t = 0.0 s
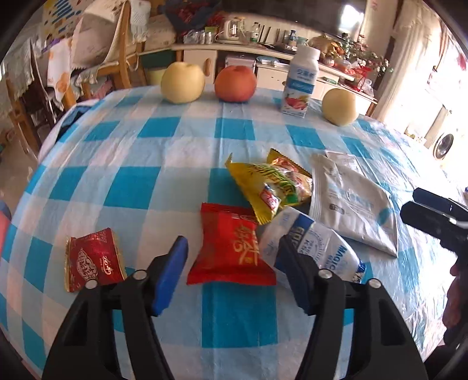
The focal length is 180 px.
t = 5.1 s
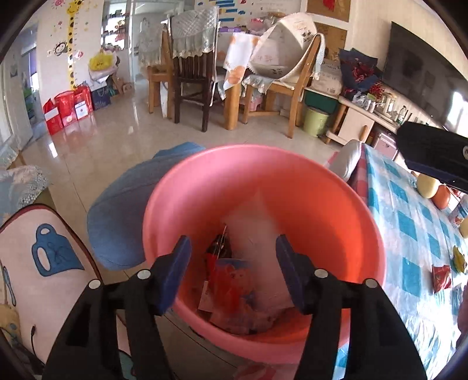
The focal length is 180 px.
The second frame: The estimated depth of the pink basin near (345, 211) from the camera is 17.5cm.
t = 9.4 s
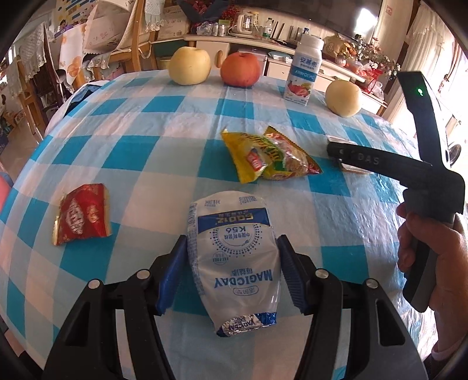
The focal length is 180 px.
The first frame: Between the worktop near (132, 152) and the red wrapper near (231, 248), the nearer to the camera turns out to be the red wrapper.
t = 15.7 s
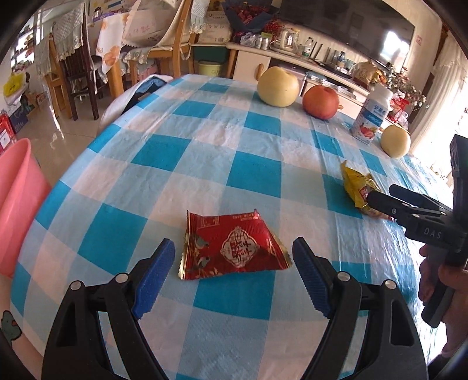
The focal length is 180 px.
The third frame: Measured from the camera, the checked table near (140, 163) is 16.2cm away.
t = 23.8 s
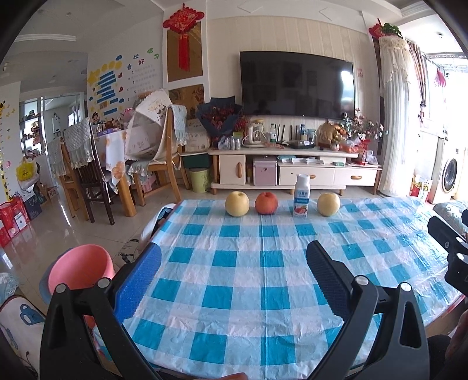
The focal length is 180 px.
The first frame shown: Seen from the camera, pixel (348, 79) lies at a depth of 104.0cm.
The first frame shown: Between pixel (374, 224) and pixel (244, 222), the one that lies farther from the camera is pixel (374, 224).
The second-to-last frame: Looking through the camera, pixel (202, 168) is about 18.2cm away.
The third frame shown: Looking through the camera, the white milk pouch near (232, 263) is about 9.7cm away.
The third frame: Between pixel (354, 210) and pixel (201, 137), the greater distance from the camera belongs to pixel (201, 137).
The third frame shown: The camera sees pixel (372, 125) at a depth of 31.2cm.
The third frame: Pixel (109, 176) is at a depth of 14.8cm.
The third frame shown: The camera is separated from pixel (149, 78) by 30.4cm.
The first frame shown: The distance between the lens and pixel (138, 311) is 4.9cm.
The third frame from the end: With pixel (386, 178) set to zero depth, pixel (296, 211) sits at -5.3cm.
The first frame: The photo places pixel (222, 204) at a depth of 16.6cm.
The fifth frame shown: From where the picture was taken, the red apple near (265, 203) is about 55.9cm away.
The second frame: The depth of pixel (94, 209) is 16.6cm.
